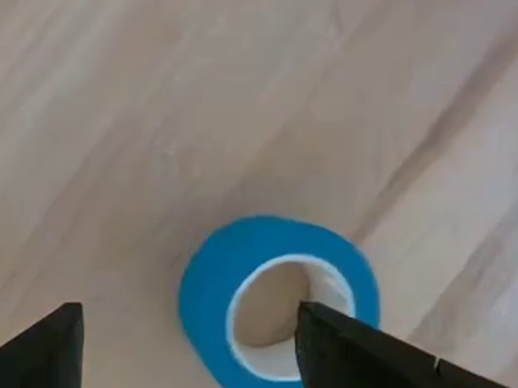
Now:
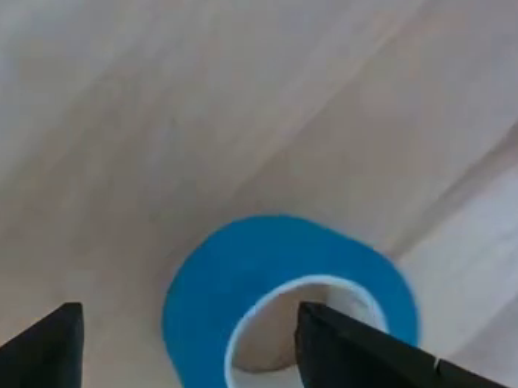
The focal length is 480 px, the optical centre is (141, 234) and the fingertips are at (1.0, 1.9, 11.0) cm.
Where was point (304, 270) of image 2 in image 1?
[281, 252]
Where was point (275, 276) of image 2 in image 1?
[258, 260]
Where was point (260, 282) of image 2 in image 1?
[247, 266]
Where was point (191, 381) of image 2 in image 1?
[199, 347]
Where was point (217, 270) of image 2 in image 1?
[209, 262]
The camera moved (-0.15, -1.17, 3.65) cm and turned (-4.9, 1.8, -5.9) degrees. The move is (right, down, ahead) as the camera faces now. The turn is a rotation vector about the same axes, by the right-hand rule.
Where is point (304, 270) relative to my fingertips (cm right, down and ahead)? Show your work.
In image 1: (281, 252)
Lens distortion: small
With the camera's turn undone = (281, 252) rotated by (4.9, -1.8, 5.9) degrees = (264, 224)
Parallax in y = 224 - 270 = -46 px
Pixels from centre = 224 - 234 = -10 px
Depth = (focal length * move down - pixels from centre * move ahead) / parallax = (480 * (-1.17) - (-10) * 3.65) / (-46) = (-561.6 - (-36.5)) / (-46) = -525.1 / (-46) = 11.4 cm
Right of the camera = (x - centre x) * depth / focal length = (304 - 141) * 11.4 / 480 = 3.9 cm
Down from the camera = (y - centre y) * depth / focal length = (270 - 234) * 11.4 / 480 = 0.9 cm
Offset = (right, down, depth) - fingertips = (3.9, 0.9, 11.4) - (1.0, 1.9, 11.0) = (2.9, -1.0, 0.4) cm
Would closing now pinch that exact spot? maybe
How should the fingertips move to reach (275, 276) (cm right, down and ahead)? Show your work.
In image 1: (258, 260)
Lens distortion: small
With the camera's turn undone = (258, 260) rotated by (4.9, -1.8, 5.9) degrees = (241, 230)
Parallax in y = 230 - 276 = -46 px
Pixels from centre = 230 - 234 = -4 px
Depth = (focal length * move down - pixels from centre * move ahead) / parallax = (480 * (-1.17) - (-4) * 3.65) / (-46) = (-561.6 - (-14.6)) / (-46) = -547 / (-46) = 11.9 cm
Right of the camera = (x - centre x) * depth / focal length = (275 - 141) * 11.9 / 480 = 3.3 cm
Down from the camera = (y - centre y) * depth / focal length = (276 - 234) * 11.9 / 480 = 1.0 cm
Offset = (right, down, depth) - fingertips = (3.3, 1.0, 11.9) - (1.0, 1.9, 11.0) = (2.3, -0.9, 0.9) cm
Would closing now pinch that exact spot? maybe
